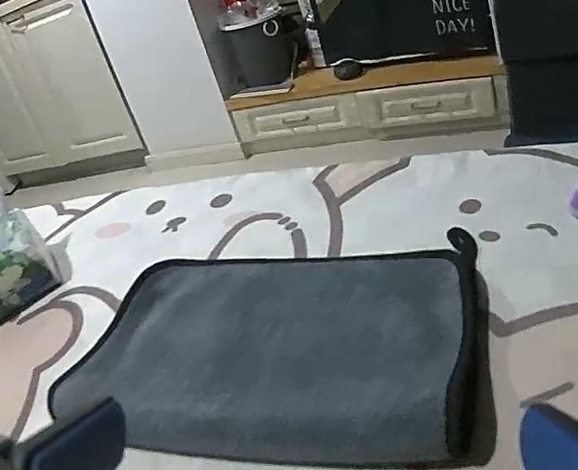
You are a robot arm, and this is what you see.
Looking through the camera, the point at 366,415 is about 32.8 centimeters away.
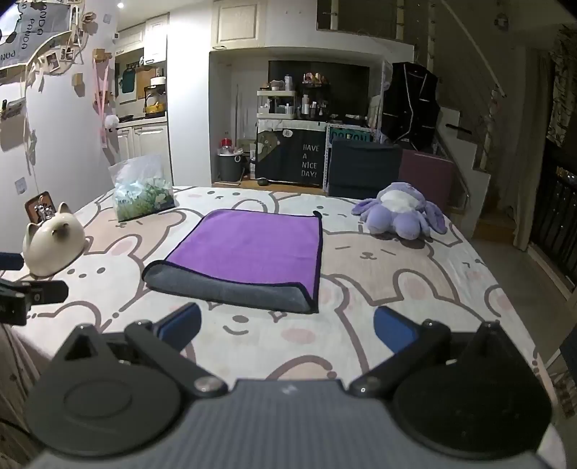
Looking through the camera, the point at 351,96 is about 213.5 centimeters away.
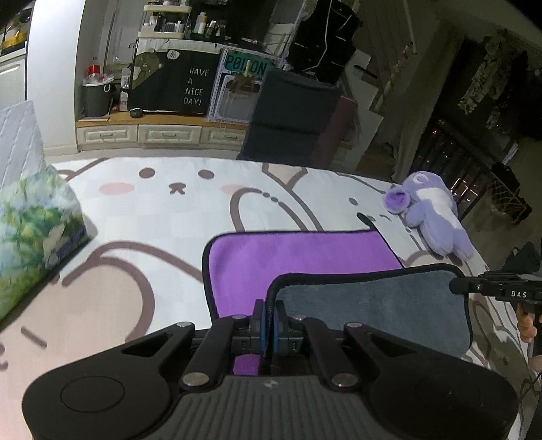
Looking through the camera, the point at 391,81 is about 171.3 centimeters away.
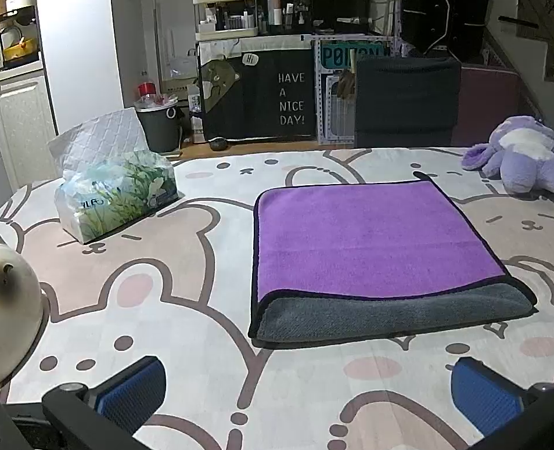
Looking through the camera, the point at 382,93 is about 131.5 centimeters away.
